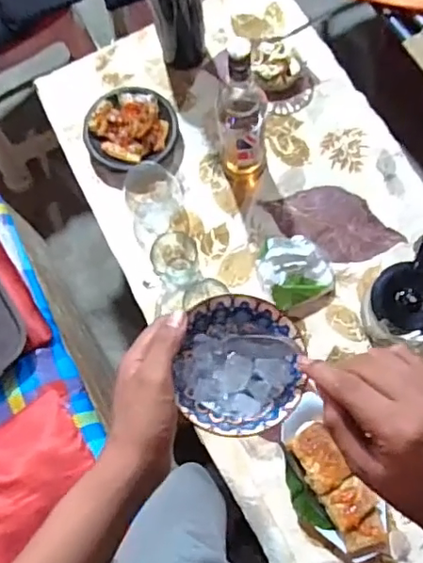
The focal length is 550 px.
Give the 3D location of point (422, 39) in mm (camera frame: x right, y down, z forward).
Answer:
(426, -489, 1098)

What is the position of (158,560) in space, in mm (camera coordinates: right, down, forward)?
(-61, 324, 633)

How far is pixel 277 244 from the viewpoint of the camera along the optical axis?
842 millimetres

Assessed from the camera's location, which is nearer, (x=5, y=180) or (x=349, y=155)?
(x=349, y=155)

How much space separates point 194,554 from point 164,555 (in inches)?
1.41

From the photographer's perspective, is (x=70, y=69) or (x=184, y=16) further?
(x=70, y=69)

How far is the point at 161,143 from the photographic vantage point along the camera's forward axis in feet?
3.053

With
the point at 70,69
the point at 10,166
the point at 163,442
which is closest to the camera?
the point at 163,442

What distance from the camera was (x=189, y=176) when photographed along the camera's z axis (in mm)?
945

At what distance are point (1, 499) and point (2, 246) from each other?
425mm

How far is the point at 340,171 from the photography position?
93.1cm

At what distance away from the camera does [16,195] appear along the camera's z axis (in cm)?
150.1

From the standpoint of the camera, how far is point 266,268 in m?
0.846

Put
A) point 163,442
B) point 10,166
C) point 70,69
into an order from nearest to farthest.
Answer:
point 163,442 → point 70,69 → point 10,166

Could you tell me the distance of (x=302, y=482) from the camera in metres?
0.790

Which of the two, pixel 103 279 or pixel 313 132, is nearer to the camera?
pixel 313 132

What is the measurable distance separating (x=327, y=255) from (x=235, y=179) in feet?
0.666

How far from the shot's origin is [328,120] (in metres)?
0.944

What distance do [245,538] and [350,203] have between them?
55.6 centimetres

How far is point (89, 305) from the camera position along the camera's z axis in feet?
4.794

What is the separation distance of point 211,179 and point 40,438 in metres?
0.503

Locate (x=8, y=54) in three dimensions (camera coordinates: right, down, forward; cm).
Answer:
(-41.4, -46.6, 116.7)

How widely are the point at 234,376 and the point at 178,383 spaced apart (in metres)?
0.049
